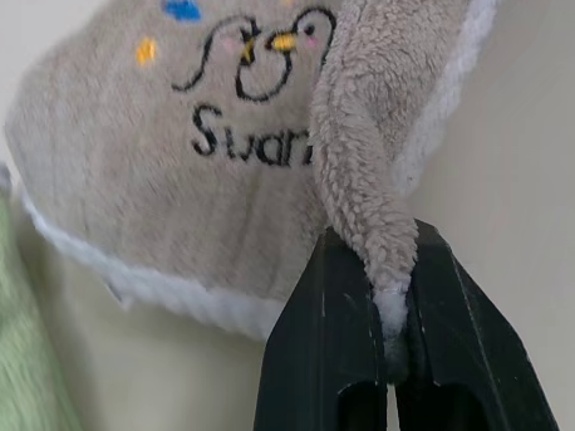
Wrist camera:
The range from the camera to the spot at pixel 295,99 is 12.0 centimeters.
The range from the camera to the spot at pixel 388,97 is 9.8 centimeters.
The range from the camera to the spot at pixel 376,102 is 9.7 centimeters.
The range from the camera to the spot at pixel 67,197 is 13.6 centimeters.
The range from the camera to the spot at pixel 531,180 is 10.5 centimeters.
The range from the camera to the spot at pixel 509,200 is 10.5 centimeters.
